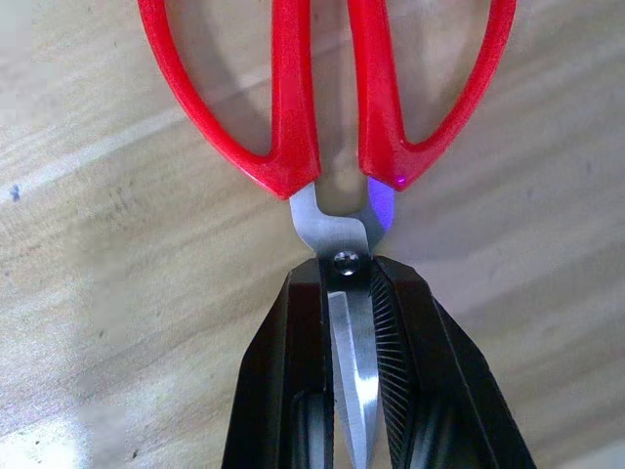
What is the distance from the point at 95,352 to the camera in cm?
10.9

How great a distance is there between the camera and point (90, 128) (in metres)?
0.101

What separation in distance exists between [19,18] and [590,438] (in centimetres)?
19.9

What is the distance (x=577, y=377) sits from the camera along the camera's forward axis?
4.48 inches

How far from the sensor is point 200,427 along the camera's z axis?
4.42 inches

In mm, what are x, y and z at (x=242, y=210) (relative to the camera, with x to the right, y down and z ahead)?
(-18, -7, 105)

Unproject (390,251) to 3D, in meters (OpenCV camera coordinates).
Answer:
(0.022, 0.004, 0.106)

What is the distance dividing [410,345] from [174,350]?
0.072 meters

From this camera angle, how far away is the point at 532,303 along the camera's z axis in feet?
0.368

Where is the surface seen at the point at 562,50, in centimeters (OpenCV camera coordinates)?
(7.0, -5.2, 10.4)

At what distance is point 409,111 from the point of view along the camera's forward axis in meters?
0.103

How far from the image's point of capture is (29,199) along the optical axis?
104 millimetres

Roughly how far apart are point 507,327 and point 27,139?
0.471ft

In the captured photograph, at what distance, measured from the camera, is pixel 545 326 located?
113 millimetres

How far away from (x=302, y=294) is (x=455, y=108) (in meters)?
0.064

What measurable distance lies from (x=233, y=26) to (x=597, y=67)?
0.327 ft

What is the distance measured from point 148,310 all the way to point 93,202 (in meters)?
0.033

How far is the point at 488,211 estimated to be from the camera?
10.8 centimetres
